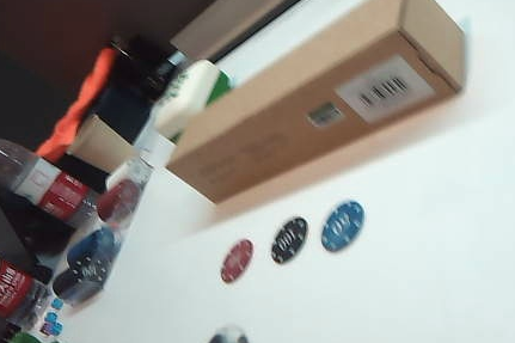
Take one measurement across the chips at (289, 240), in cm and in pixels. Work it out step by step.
Physical size ~ 3.8 cm
Edges: (278, 263), (301, 217)
Apparent size = sqrt((301 - 278)**2 + (263 - 217)**2) = 51 px
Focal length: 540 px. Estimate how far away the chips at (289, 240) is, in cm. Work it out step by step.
Distance from the camera = focal length * physical size / apparent size = 540 * 3.8 / 51 = 40.2 cm
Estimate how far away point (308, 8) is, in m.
0.697
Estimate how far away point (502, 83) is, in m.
0.339
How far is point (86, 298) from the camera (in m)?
0.672
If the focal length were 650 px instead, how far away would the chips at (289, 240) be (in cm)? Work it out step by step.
Distance from the camera = focal length * physical size / apparent size = 650 * 3.8 / 51 = 48.4 cm
